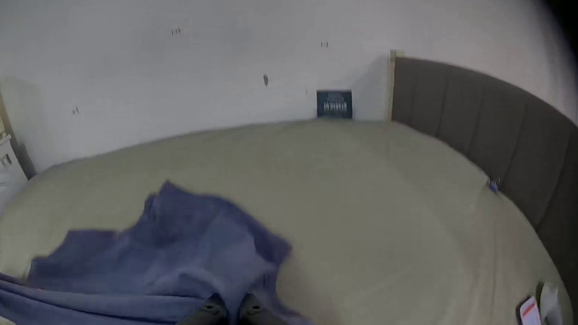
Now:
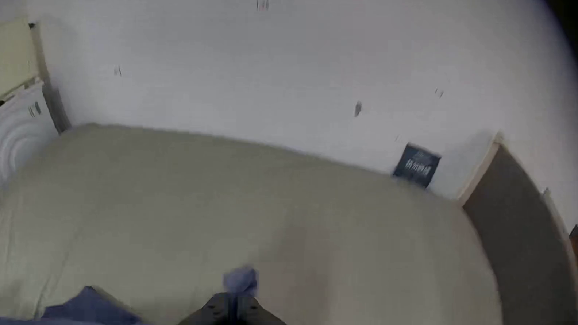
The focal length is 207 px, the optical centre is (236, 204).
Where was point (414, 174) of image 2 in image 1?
[335, 112]
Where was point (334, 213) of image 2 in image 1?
[264, 145]
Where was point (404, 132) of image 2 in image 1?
[310, 84]
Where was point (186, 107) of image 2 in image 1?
[133, 123]
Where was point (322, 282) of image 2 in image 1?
[263, 177]
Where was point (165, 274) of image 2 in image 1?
[130, 211]
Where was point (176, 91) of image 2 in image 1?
[123, 113]
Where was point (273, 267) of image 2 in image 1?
[218, 180]
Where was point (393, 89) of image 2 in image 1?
[286, 53]
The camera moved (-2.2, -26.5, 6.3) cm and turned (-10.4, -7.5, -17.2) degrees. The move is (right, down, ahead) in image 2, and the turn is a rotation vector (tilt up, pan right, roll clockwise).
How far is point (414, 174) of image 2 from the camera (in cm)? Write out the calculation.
In image 1: (335, 112)
Lens distortion: too large to triangulate
Depth ~ 61.4 cm
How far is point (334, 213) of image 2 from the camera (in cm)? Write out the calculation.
In image 1: (264, 145)
Lens distortion: too large to triangulate
Depth ~ 49.5 cm
